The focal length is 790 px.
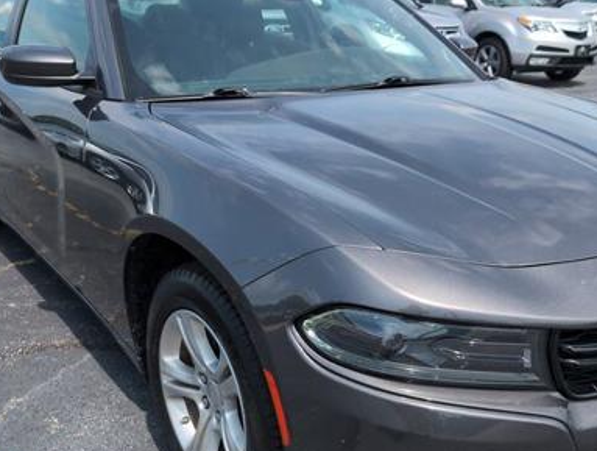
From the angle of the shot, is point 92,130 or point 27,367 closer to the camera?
point 92,130

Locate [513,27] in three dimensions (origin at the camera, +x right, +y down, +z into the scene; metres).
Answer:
(3.24, -2.98, 11.85)

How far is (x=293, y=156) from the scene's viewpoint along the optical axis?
7.47 feet

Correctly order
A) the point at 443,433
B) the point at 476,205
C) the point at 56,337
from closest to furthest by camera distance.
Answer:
the point at 443,433, the point at 476,205, the point at 56,337

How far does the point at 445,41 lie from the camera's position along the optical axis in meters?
3.80

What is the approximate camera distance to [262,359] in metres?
1.89

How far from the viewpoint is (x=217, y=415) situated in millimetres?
2272

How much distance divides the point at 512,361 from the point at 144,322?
1392 millimetres

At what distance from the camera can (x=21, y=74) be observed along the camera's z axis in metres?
2.86

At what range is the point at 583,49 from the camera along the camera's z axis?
12068 mm

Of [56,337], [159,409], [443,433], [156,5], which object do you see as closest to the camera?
[443,433]

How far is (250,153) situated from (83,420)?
1323 mm

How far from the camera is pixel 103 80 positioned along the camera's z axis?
288cm

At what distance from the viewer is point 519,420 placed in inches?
65.2

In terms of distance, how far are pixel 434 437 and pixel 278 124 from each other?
125 cm

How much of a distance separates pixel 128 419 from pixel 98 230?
726 mm

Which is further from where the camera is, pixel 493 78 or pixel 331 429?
pixel 493 78

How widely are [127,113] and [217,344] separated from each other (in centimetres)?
93

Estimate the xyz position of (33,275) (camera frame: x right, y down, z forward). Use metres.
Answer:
(-1.44, 0.28, 4.39)

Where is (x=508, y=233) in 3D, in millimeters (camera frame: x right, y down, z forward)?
(511, 19, 1886)

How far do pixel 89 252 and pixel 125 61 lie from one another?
0.69 meters

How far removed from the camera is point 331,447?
5.76 ft

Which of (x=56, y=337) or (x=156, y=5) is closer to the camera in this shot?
(x=156, y=5)
